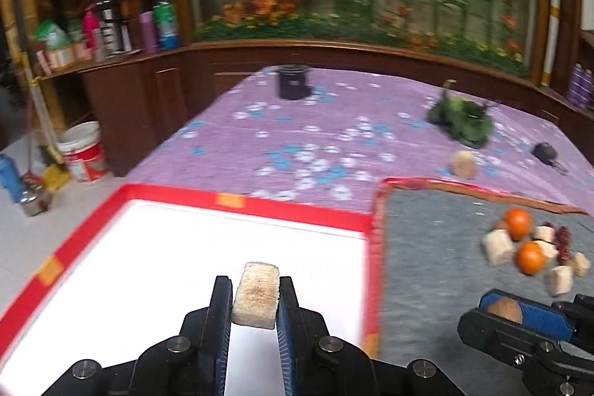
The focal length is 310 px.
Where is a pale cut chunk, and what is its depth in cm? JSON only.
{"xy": [256, 301], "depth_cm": 10.5}
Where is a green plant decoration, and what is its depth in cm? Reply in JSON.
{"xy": [460, 119], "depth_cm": 41.0}
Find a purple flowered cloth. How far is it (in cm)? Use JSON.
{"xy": [304, 128], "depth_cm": 47.3}
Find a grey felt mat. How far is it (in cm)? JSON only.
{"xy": [419, 276], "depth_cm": 23.2}
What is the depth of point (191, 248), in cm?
27.9
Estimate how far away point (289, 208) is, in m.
0.289
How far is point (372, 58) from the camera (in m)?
1.191
